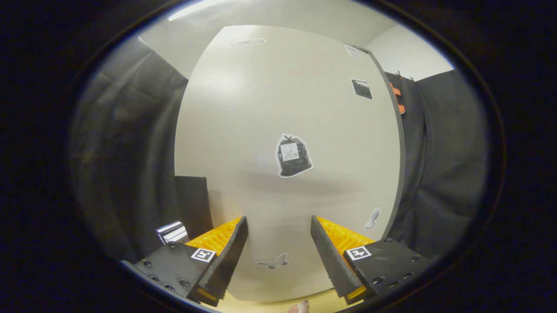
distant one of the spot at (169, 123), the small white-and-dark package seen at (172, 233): The spot at (169, 123)
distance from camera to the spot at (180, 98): 69.1 cm
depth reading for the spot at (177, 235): 35.6 cm
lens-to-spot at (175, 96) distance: 63.9 cm
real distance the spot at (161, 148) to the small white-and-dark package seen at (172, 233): 54.3 cm
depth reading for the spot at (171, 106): 63.1 cm
